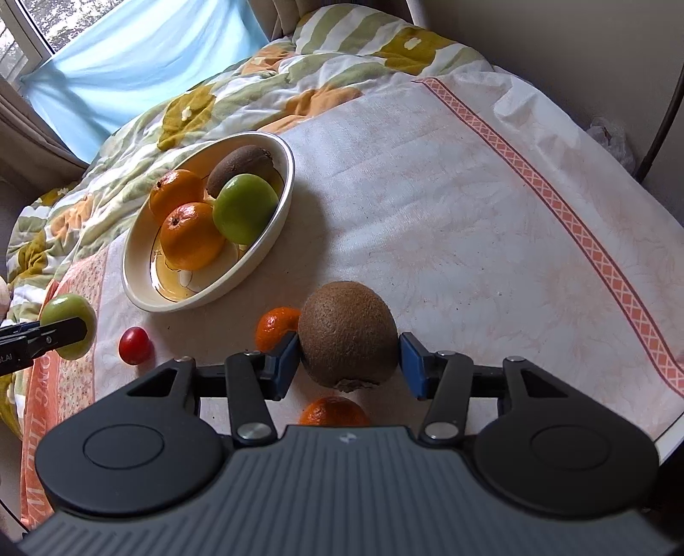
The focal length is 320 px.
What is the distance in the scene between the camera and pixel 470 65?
51.3 cm

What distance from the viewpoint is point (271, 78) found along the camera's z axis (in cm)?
73.3

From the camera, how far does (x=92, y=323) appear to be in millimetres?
194

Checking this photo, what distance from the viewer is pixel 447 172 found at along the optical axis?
237 millimetres

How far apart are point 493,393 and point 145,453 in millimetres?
95

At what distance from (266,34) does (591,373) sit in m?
1.429

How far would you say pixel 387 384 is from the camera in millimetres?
172

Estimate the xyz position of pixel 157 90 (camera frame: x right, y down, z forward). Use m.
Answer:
(-0.883, -0.819, 1.135)

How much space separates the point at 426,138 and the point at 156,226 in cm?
29.0

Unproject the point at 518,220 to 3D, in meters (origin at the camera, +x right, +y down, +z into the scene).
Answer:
(0.121, -0.031, 0.198)

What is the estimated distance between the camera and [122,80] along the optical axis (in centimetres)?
102.3

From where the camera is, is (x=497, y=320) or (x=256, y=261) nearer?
(x=497, y=320)

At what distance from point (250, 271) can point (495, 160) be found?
0.696 feet

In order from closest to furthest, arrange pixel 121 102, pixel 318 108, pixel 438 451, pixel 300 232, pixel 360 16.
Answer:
1. pixel 438 451
2. pixel 300 232
3. pixel 318 108
4. pixel 360 16
5. pixel 121 102

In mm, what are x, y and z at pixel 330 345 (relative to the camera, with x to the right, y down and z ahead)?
(-6, 32, 125)

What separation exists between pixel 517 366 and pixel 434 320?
0.102m

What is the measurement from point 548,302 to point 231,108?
2.689 feet

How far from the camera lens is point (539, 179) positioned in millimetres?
208

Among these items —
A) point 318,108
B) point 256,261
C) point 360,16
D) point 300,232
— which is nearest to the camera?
point 256,261

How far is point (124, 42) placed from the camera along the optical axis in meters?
0.893

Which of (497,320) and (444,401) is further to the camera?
(497,320)

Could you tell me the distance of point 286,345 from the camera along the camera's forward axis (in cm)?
12.3

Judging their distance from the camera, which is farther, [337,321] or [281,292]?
[281,292]
